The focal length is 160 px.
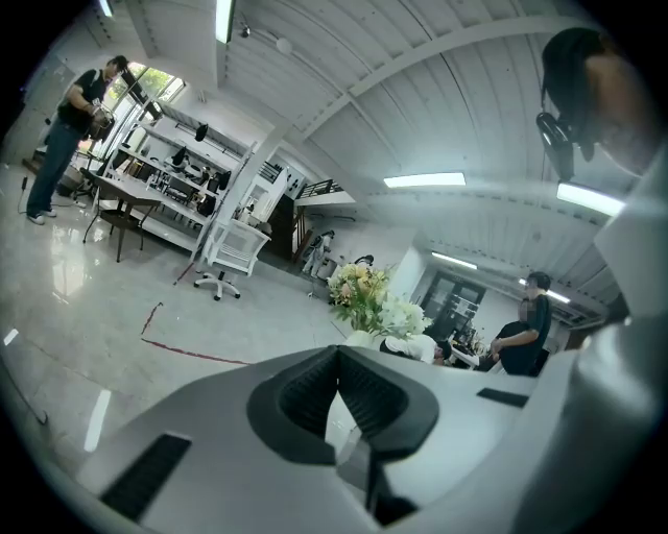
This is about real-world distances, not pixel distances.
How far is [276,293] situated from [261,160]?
91.92 inches

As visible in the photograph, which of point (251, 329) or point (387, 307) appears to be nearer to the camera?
point (387, 307)

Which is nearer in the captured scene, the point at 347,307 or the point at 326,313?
the point at 347,307

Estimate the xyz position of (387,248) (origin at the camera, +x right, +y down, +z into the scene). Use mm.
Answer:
(1363, -466, 3824)

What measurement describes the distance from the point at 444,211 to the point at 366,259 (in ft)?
6.152

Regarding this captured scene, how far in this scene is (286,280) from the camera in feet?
10.657

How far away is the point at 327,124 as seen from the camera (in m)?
1.916

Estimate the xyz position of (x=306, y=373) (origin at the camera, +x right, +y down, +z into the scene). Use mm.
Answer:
(-14, 56, 73)

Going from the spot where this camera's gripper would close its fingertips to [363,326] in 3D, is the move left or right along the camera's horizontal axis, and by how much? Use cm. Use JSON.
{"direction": "right", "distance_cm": 6.3}

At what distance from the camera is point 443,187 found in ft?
6.452

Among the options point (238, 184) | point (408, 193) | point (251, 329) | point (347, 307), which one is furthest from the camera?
point (408, 193)

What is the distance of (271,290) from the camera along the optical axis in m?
2.635

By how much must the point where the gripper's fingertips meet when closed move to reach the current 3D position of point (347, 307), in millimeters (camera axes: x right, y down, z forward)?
(24, 43, 258)

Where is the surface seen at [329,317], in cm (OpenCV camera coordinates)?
(-8.3, 94.8, 285.9)

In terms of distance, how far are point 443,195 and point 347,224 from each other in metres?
3.060

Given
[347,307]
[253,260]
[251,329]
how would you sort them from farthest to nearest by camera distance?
[253,260]
[251,329]
[347,307]

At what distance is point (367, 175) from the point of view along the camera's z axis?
9.079ft

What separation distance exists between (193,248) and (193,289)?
0.833m

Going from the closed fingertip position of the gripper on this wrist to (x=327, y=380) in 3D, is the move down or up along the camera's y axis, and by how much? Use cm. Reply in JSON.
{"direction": "down", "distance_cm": 2.0}

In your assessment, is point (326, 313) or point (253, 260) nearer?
point (253, 260)

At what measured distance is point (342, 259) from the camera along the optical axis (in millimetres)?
4534

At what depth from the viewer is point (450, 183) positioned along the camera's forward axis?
140.0cm

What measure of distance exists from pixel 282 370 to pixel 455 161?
2.431 meters

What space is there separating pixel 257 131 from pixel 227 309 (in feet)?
12.575

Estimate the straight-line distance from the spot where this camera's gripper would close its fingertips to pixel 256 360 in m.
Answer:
1.317

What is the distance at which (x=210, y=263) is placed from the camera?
50.76 inches

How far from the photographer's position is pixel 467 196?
70.66 inches
